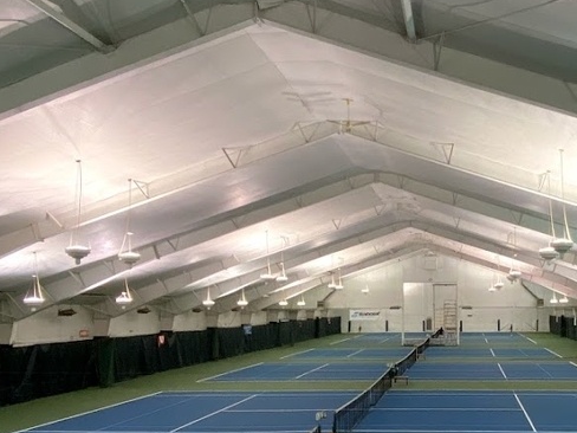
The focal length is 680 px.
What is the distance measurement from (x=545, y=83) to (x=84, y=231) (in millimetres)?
12908

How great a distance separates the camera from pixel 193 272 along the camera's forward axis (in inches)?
1281

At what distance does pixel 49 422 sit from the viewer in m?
20.6

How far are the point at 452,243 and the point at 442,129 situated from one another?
35760 millimetres

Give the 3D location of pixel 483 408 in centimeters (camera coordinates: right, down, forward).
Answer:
(593, 589, 1972)

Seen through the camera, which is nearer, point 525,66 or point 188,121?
point 525,66

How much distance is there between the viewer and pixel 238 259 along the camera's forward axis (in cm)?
3259

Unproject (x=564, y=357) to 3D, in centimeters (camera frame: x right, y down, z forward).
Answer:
(1582, 808, 3635)

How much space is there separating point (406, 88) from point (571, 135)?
10.2 ft

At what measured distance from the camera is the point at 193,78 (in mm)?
12526

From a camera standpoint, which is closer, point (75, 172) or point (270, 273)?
point (75, 172)

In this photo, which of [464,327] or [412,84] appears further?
[464,327]

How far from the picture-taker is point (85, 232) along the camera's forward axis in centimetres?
1913

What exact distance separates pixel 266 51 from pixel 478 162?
23.1ft

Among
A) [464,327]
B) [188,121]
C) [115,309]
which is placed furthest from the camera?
[464,327]

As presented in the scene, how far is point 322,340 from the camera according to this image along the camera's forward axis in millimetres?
58442

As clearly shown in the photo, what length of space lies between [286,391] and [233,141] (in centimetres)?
1256

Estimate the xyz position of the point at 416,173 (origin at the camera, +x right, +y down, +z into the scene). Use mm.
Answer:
(4038, -1345, 21060)

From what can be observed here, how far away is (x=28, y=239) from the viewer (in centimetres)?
1816

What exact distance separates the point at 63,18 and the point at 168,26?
1929 millimetres

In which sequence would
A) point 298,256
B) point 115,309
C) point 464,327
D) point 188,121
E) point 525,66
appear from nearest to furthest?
point 525,66 → point 188,121 → point 115,309 → point 298,256 → point 464,327

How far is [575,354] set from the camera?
1517 inches

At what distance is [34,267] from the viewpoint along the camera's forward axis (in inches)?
880
